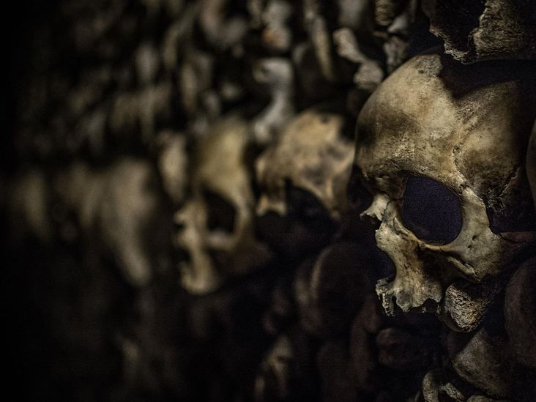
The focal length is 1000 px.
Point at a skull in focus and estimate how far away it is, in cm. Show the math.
Location: (449, 180)
Edges: (438, 314), (460, 66)
Size in pixels = sqrt((460 - 438)**2 + (314 - 66)**2) = 249 px
True size ~ 16.0 cm
Depth = focal length * true size / size in pixels = 1000 * 16.0 / 249 = 64.3 cm
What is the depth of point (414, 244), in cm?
66.1
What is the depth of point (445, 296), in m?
0.645
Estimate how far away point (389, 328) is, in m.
0.716
